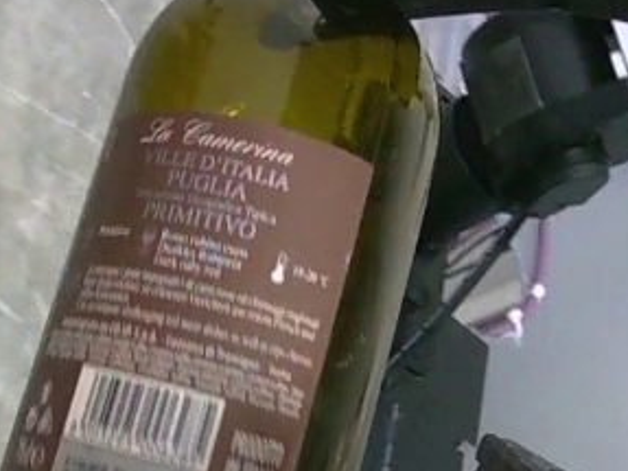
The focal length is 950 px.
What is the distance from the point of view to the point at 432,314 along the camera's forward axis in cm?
49.3

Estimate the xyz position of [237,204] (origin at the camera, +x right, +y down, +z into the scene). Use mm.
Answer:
(-15, -5, 180)

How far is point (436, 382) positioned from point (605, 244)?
242 mm

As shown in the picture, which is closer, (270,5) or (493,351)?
(270,5)

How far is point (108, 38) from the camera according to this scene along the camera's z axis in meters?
0.441

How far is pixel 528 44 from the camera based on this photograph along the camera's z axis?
1.406 feet

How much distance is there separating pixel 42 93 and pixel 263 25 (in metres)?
0.230

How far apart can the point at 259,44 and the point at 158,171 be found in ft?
0.111

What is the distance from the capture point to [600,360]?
61.6 cm

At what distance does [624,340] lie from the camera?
64.6cm

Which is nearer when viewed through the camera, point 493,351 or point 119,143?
point 119,143

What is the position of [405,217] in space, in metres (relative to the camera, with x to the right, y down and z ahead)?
(0.019, -0.003, 0.201)

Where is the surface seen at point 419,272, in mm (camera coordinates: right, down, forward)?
(54, 21, 504)

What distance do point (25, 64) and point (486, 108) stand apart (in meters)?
0.203

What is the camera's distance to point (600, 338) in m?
0.627

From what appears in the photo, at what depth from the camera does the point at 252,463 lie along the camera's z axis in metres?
0.168

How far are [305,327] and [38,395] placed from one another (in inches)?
2.09

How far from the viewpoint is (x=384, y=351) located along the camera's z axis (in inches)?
7.75

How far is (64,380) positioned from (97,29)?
0.969 ft

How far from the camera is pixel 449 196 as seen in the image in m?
0.470
